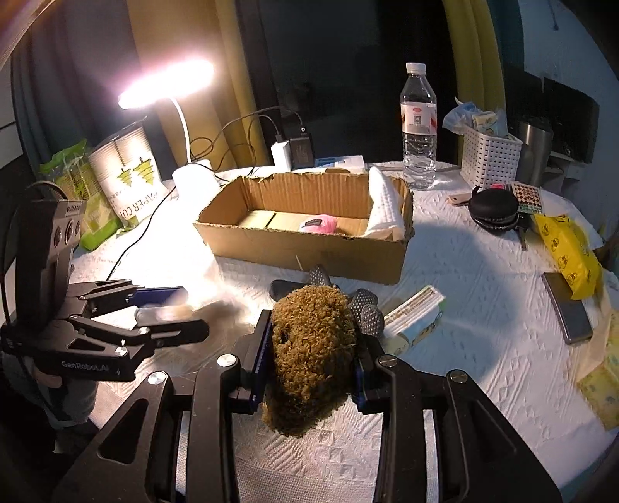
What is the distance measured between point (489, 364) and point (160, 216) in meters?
0.606

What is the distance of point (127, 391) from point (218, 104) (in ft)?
2.213

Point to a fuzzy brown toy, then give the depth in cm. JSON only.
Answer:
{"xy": [312, 348], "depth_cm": 8.0}

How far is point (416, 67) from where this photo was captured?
0.826ft

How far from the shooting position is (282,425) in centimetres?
7.6

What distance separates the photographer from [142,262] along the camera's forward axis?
13.62 inches

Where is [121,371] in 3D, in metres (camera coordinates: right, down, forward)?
(-0.099, 0.064, 0.088)

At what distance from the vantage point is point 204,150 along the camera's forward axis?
575 mm

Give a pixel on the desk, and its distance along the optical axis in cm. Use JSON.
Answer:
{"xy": [484, 309], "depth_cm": 19.2}

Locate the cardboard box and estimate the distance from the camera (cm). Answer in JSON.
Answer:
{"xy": [310, 240], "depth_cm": 22.7}

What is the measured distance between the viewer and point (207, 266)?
1.032 feet

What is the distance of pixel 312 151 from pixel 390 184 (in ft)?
0.825

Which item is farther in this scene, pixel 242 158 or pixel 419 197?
pixel 242 158

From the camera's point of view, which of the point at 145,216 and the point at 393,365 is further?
the point at 145,216

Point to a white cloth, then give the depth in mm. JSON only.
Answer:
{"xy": [385, 211], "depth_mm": 195}

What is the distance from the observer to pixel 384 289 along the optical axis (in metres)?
0.243

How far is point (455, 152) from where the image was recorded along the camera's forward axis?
0.772 metres

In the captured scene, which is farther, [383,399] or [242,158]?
[242,158]

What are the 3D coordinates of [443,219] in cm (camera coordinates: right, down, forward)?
(20.2, -4.9, 30.8)

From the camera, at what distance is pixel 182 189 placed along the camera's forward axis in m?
0.462

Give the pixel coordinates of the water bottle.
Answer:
(418,127)

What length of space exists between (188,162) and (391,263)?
0.461 meters

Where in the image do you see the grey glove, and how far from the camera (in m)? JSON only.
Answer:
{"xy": [364, 309], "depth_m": 0.164}
